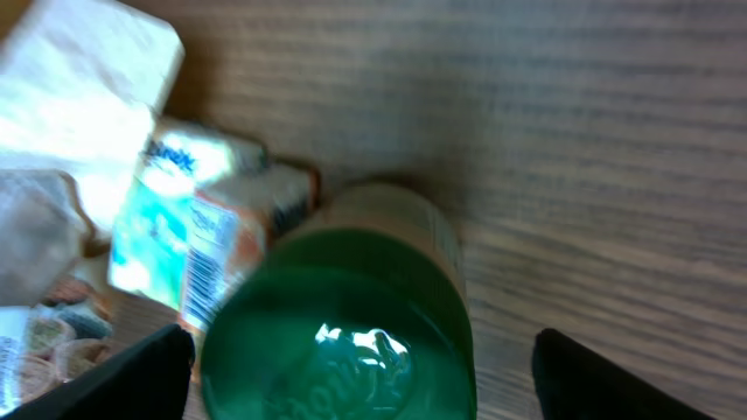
**Report the distance the white barcode label at column 214, row 226 lies ahead of the fingertips along the gripper's heading.
A. 96 millimeters B. 178 millimeters C. 52 millimeters D. 28 millimeters**
D.

**Along the tool's up/down axis, how far is the white barcode label at column 214, row 226 from the gripper's pointing line?**
19 millimeters up

**Could you work out how far sideways the hand must move to line up with the white barcode label at column 214, row 226?
A. 46 millimeters to the left B. 46 millimeters to the right**
A.

